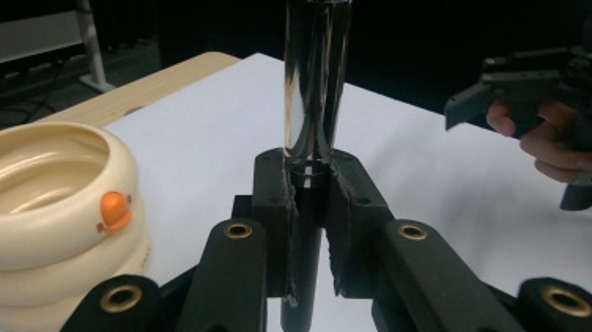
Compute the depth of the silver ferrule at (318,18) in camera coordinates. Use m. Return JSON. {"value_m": 0.074}
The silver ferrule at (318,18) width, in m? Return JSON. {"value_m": 0.014}
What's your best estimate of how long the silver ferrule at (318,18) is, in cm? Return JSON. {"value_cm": 4.9}
